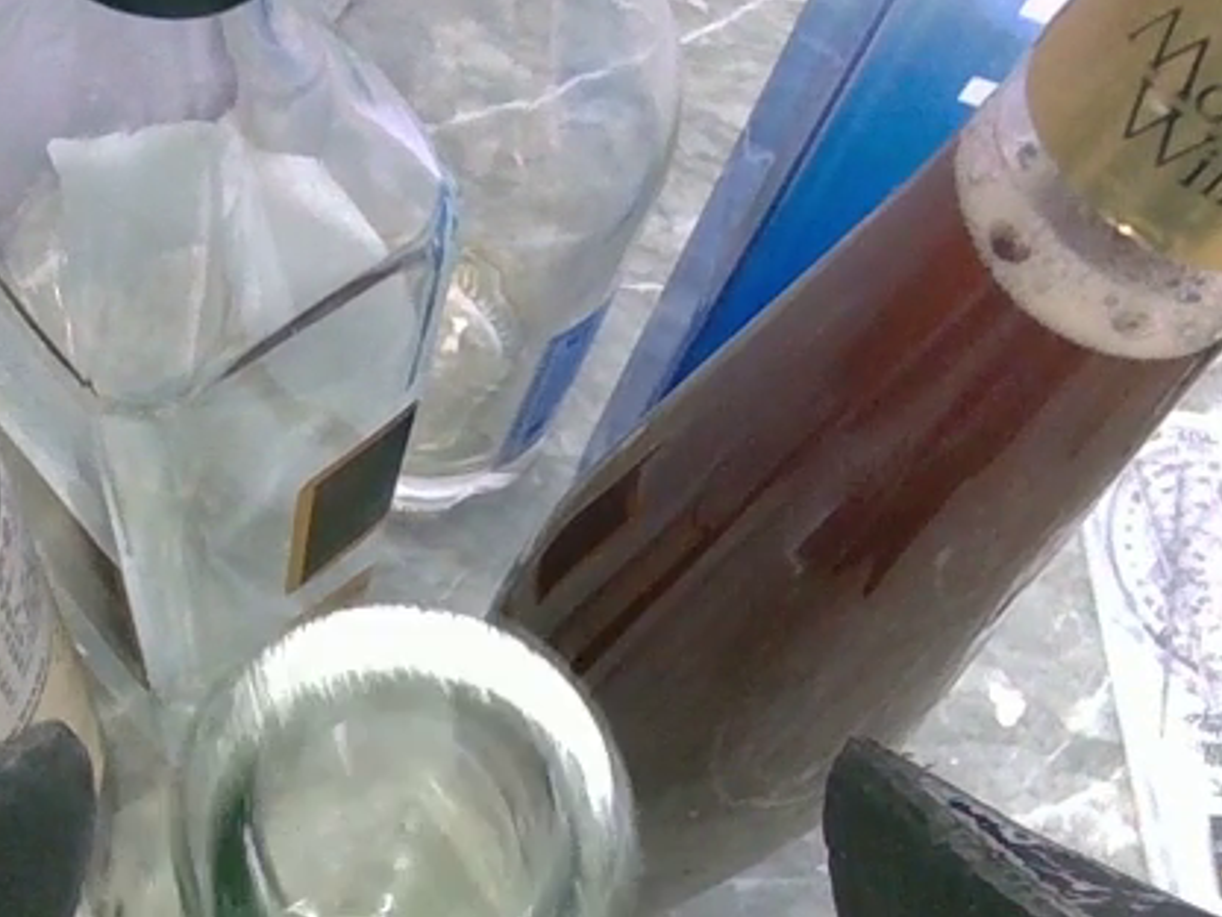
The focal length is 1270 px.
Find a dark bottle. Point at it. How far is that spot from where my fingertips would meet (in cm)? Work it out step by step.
Where the fingertips would meet: pixel (455, 757), depth ~ 14.9 cm
Dark bottle: pixel (765, 583), depth ~ 15.5 cm
Ahead = object depth - fingertip depth = 15.5 - 14.9 = 0.6 cm
Right of the fingertips ~ 3.7 cm
Down from the fingertips ~ -2.0 cm
Total distance = sqrt(ahead**2 + right**2 + down**2) = sqrt(0.6**2 + 3.7**2 + (-2.0)**2) = 4.2 cm
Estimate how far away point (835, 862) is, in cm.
14.7
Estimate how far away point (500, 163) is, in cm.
26.2
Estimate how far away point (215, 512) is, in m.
0.200
